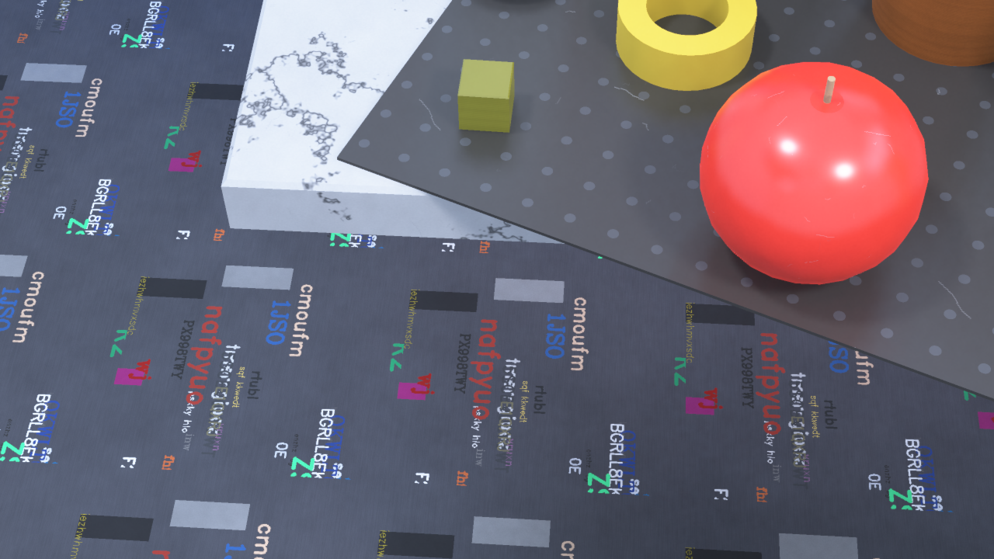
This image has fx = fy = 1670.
Question: What is the distance between the block at (486, 95) and pixel (933, 45), measured point to point? A rough figure will do.
Answer: 7in

Question: Straight-line distance, pixel (651, 363) to pixel (783, 207)? A rough figure will do.
Answer: 34in

Question: Looking at this photo, what's the depth of the block at (486, 95)? A rough figure will do.
Answer: 24in

Question: For my depth test, please say which of pixel (933, 45) and pixel (244, 347) is the farther object.
Answer: Pixel (244, 347)

Question: Check: pixel (651, 363) nearer than 40in to camera? Write 1 for yes and 0 for no.
Answer: 0

Question: What is the distance between pixel (848, 230) and pixel (244, 347), measured point to point? A rough figure will do.
Answer: 36in

Question: Pixel (569, 506) from pixel (710, 177), distance? A rough figure will do.
Answer: 30in

